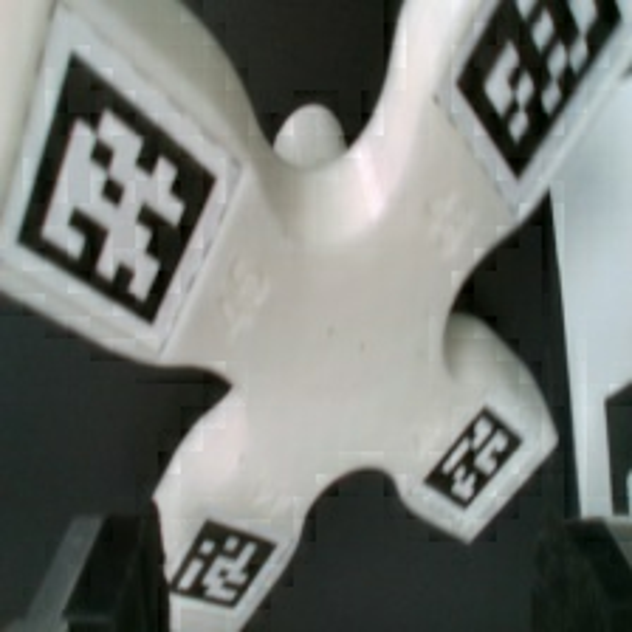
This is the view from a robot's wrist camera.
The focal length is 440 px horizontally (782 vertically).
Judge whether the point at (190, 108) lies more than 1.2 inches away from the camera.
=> yes
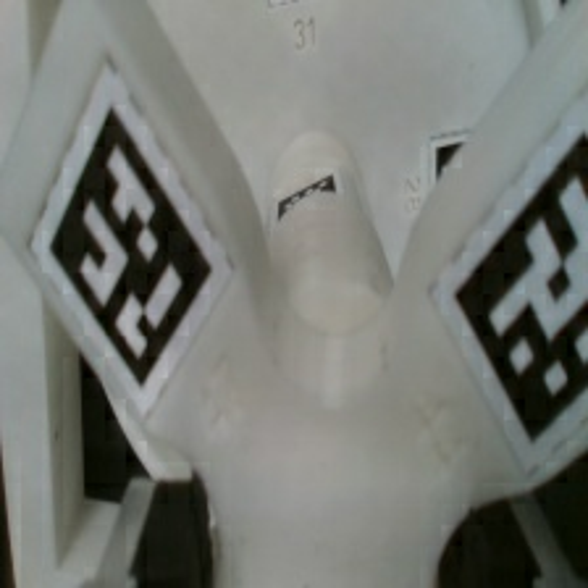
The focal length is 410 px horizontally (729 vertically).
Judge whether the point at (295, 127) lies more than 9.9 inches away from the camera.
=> no
